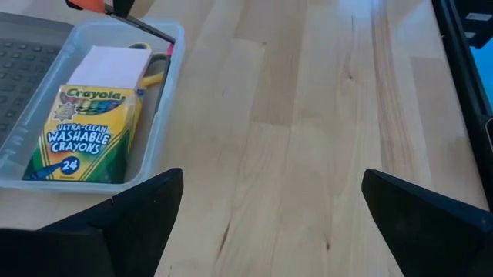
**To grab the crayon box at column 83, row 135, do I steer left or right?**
left

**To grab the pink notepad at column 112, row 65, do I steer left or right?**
left

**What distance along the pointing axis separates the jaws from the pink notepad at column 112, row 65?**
208 mm

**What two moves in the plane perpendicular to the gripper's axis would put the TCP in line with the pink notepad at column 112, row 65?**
left by 172 mm / up by 39 mm

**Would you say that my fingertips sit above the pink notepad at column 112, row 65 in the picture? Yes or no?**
no

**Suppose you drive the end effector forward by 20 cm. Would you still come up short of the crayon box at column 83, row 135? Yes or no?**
no

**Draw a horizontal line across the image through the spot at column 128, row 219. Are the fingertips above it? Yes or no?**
yes

